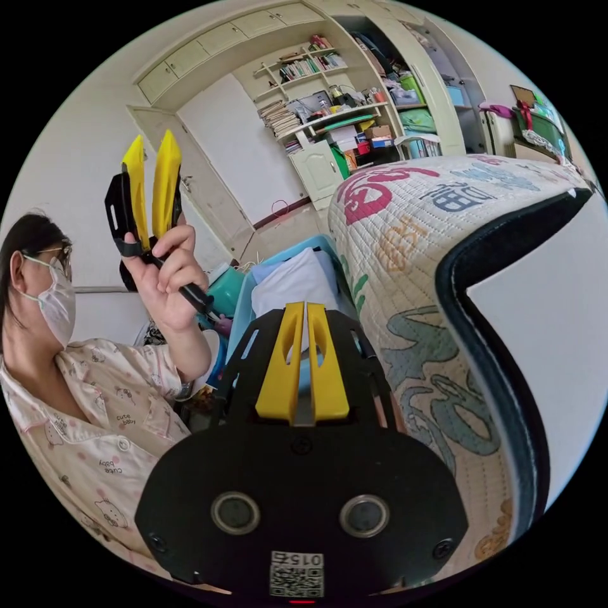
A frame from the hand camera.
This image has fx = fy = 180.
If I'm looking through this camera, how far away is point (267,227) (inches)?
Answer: 157.2 inches
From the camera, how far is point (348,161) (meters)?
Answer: 2.846 meters
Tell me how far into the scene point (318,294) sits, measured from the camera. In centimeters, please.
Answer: 85.9 centimeters
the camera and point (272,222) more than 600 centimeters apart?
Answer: No
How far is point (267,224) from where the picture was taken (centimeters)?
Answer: 419.8 centimeters
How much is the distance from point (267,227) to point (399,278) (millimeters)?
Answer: 4262 millimeters
